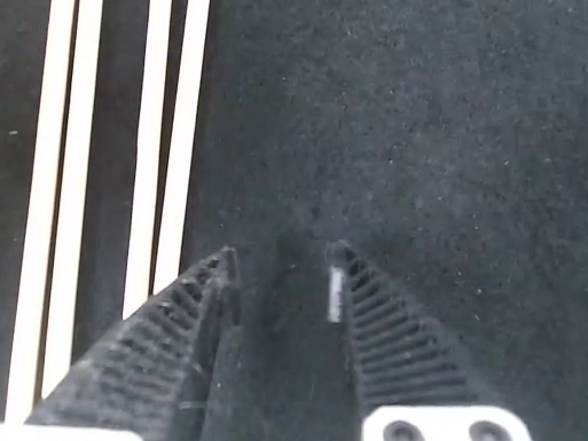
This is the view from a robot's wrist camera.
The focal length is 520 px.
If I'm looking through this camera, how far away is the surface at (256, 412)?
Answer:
146mm
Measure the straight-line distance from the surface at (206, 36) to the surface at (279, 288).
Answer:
78mm
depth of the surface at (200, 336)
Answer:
106mm
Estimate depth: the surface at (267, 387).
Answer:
147mm
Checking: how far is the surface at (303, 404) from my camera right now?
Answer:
148mm
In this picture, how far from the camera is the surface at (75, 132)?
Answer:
147mm
